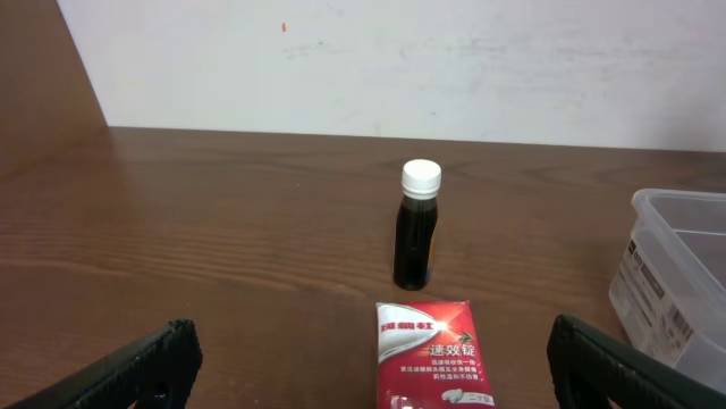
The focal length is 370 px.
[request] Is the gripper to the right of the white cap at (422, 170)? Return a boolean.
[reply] false
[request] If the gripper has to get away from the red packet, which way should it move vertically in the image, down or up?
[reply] up
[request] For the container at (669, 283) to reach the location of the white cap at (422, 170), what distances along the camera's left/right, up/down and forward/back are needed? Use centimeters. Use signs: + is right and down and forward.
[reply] -14.2, -7.4, +5.9
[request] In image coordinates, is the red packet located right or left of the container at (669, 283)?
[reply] left
